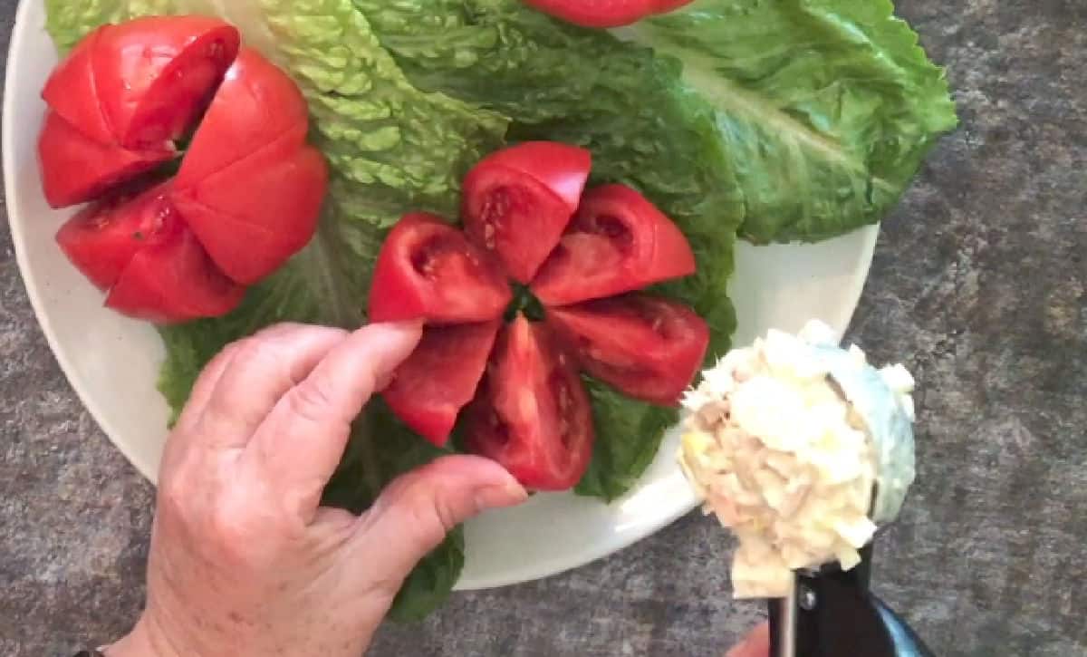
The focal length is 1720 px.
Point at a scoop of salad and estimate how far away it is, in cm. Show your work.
Location: (799, 452)
Opposite edges: (766, 596), (827, 326)
Span in pixels = sqrt((827 - 766)^2 + (596 - 326)^2) = 277 px
Physical span ≈ 7.1 cm
Distance = focal length * physical span / span in pixels = 1720 * 7.1 / 277 = 44.1 cm
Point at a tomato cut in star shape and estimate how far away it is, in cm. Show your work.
Location: (212, 184)
Opposite edges: (127, 23), (229, 310)
Span in pixels = sqrt((229 - 127)^2 + (310 - 23)^2) = 305 px
Physical span ≈ 8.9 cm
Distance = focal length * physical span / span in pixels = 1720 * 8.9 / 305 = 50.2 cm
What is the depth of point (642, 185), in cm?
52.7
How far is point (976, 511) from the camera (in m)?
0.600
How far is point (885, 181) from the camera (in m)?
0.537
